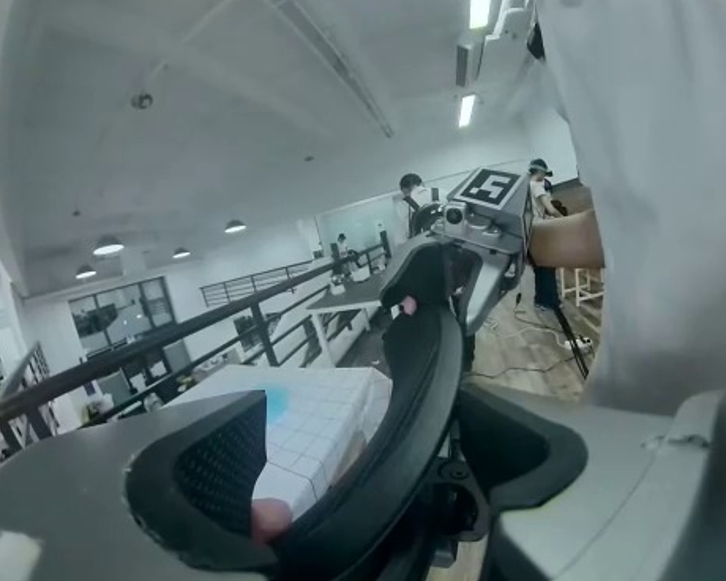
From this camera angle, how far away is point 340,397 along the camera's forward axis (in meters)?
0.72

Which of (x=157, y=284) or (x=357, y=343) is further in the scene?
(x=157, y=284)

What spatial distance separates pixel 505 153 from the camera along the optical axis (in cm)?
397.5

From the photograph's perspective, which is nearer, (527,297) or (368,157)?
(527,297)

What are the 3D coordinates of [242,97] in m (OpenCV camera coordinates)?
(-1.528, -2.426, 2.235)

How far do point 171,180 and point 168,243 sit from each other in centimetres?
190.8

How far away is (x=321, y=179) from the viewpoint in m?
4.85

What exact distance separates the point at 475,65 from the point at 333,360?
3.34m

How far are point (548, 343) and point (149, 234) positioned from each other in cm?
728.2

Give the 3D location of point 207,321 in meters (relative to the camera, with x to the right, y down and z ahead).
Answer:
(-0.974, 0.212, 1.342)

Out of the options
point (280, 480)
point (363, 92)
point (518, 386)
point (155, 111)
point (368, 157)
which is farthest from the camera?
point (368, 157)

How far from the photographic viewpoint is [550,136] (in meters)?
3.12

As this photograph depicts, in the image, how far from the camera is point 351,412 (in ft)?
2.12

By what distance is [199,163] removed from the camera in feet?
10.82

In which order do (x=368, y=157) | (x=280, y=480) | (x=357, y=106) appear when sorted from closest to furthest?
(x=280, y=480) < (x=357, y=106) < (x=368, y=157)

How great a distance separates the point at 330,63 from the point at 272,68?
0.68 metres

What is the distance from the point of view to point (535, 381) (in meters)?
1.42

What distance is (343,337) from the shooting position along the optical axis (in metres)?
2.81

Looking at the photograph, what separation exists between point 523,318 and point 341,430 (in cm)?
239.0

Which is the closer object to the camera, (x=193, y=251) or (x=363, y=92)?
(x=363, y=92)

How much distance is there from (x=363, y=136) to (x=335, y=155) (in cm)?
75.8

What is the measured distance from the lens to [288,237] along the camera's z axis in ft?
16.79

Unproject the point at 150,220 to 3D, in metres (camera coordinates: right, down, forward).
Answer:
(-4.684, -1.446, 4.021)
